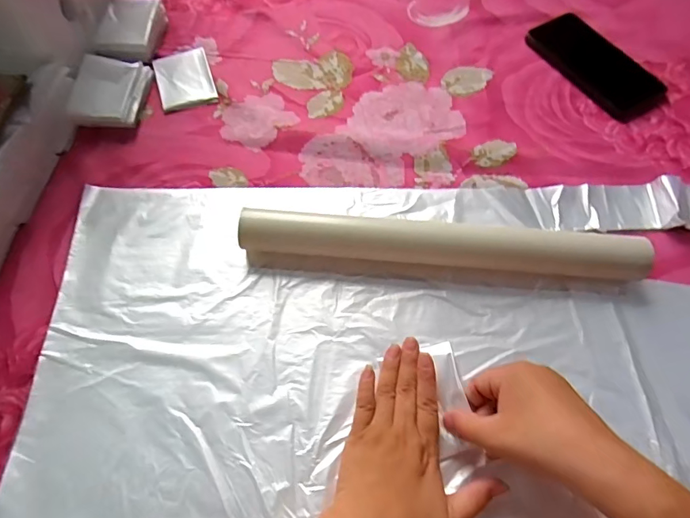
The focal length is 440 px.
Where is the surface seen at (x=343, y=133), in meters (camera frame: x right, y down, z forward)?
(-0.002, -0.136, 0.479)

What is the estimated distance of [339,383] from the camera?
36.5 centimetres

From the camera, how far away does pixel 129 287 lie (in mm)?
402

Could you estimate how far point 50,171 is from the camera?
0.46 meters

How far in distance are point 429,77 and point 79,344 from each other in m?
0.47

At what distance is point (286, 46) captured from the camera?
0.55 meters

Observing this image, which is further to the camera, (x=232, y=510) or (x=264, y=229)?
(x=264, y=229)

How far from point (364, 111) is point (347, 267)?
0.648 ft

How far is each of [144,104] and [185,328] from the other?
277 mm

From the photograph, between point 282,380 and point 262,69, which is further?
point 262,69

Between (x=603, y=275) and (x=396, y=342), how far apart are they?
0.20 metres

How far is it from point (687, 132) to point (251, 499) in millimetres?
566

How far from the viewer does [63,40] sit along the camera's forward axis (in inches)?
18.29

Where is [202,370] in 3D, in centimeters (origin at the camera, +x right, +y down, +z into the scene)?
(-12.0, 9.4, 36.8)

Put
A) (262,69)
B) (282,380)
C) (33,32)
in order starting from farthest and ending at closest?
(262,69) > (33,32) > (282,380)

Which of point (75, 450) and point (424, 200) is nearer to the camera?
point (75, 450)

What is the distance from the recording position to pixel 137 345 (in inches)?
14.80

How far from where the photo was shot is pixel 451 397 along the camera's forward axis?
13.81 inches

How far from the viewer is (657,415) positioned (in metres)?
0.35

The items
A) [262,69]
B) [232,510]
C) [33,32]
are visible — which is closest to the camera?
[232,510]

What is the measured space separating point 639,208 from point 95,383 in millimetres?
527

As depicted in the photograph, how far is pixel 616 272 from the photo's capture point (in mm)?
393

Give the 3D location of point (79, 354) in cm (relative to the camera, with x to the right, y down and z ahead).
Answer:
(-22.7, 8.1, 37.2)
